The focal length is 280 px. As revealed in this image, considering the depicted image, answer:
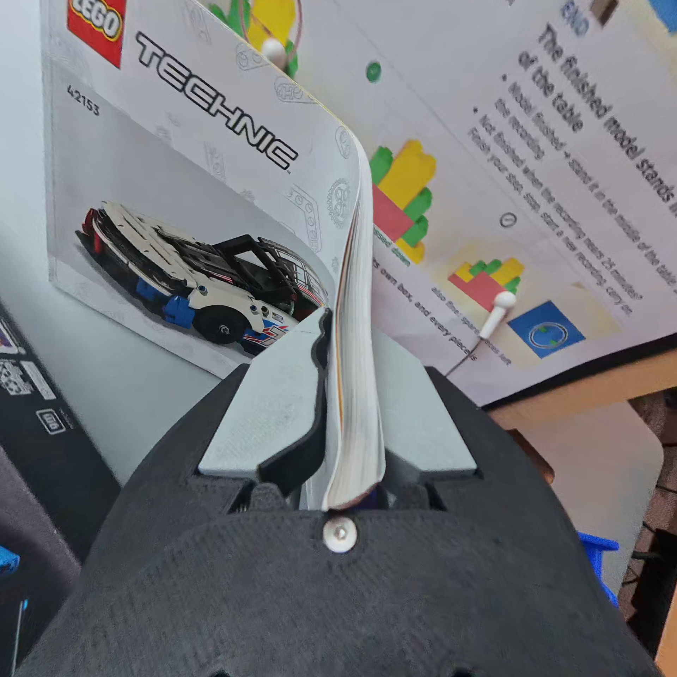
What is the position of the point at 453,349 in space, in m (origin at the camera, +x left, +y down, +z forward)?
(-0.073, 0.007, 0.180)

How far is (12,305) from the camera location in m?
0.197

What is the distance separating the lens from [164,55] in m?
0.114

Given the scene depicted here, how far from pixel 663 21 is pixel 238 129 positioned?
148 mm

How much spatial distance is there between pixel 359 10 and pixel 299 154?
0.053 metres

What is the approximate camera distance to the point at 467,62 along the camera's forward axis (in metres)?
0.107

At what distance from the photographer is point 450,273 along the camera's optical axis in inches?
6.11

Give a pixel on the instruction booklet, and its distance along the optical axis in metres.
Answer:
[183,176], 0.139 metres

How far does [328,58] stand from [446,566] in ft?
0.572

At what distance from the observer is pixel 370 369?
8.3cm

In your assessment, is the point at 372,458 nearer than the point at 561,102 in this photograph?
Yes

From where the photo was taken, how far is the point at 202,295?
0.566ft

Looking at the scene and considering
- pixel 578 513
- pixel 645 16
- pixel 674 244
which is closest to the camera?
pixel 645 16

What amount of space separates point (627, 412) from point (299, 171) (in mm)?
513

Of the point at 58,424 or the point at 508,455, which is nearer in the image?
the point at 508,455

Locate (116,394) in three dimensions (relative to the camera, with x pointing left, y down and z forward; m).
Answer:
(0.161, 0.041, 0.205)

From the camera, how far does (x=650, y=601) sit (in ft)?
1.119

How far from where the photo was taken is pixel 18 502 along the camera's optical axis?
0.135 m
